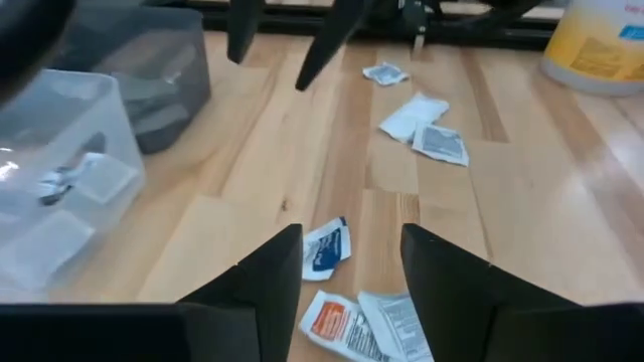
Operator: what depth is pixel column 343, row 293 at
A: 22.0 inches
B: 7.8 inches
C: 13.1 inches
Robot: B
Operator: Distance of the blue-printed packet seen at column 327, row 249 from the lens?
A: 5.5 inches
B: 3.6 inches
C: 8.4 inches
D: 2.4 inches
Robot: C
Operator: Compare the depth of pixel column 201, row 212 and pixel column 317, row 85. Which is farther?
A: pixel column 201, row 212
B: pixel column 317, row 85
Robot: B
